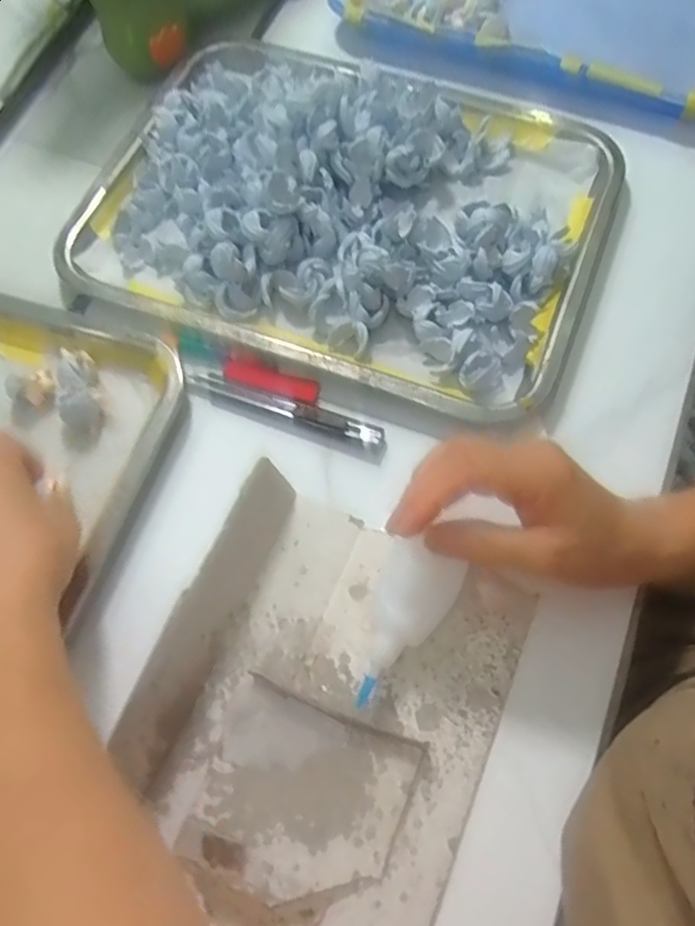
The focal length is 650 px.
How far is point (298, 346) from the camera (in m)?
0.43
